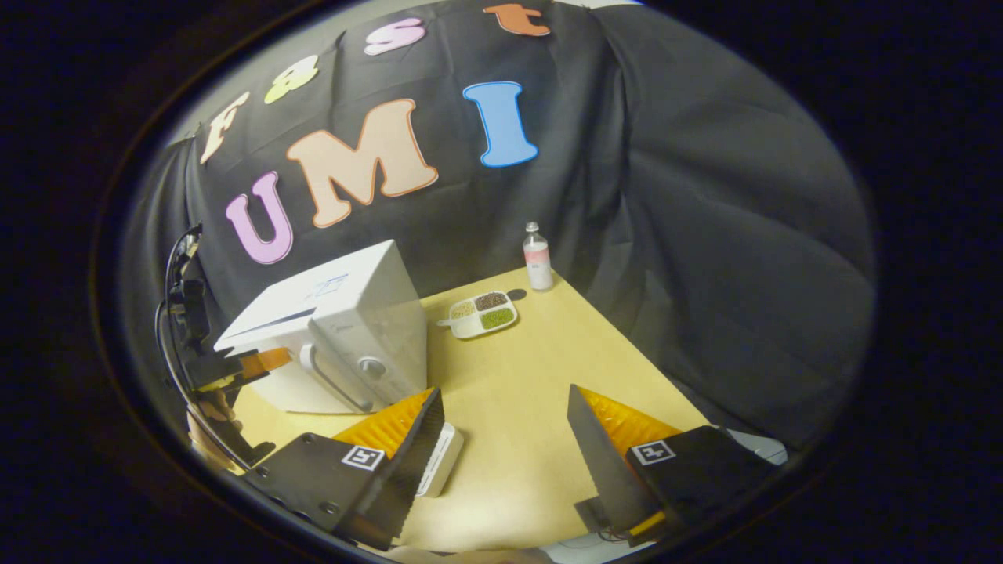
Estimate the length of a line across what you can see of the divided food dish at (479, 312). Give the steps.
Real size ≈ 17.1 cm
Edges: (447, 325), (514, 305)
Size in the image = sqrt((514 - 447)^2 + (325 - 305)^2) = 70 px
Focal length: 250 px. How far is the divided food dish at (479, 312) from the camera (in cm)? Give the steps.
Distance from the camera = focal length * real size / size in the image = 250 * 17.1 / 70 = 61.1 cm
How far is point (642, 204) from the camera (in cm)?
71.4
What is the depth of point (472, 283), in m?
0.775
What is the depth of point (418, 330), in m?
0.504
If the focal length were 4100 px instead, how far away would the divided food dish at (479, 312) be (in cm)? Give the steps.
Distance from the camera = focal length * real size / size in the image = 4100 * 17.1 / 70 = 1001.6 cm
